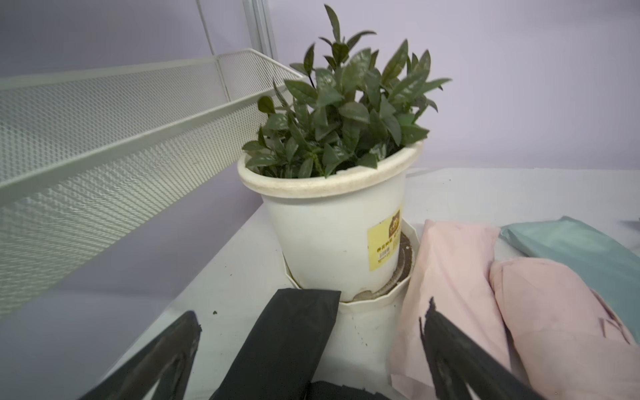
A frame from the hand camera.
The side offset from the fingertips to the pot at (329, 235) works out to 1.1 cm right.
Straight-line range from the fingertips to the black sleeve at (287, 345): 9.7 cm.
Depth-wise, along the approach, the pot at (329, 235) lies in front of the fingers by 8.2 cm.
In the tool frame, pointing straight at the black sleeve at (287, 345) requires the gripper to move down.
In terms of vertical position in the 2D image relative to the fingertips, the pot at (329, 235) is further up.
